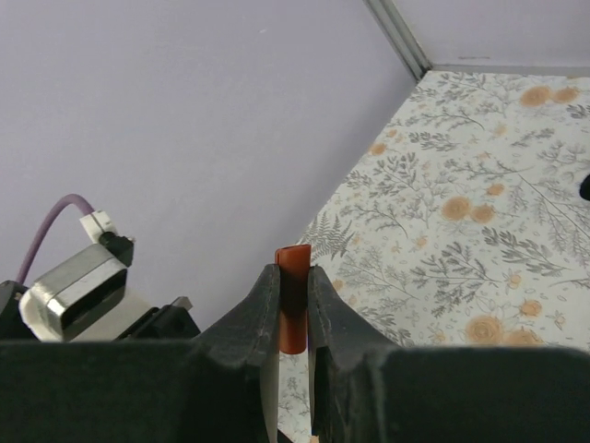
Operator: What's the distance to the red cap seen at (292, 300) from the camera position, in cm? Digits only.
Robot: 13.6
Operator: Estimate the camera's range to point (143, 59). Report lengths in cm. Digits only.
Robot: 57.6
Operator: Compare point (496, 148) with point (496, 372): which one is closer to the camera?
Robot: point (496, 372)
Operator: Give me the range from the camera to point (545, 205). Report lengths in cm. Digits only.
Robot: 47.7
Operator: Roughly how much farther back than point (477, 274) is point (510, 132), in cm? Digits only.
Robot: 8.3
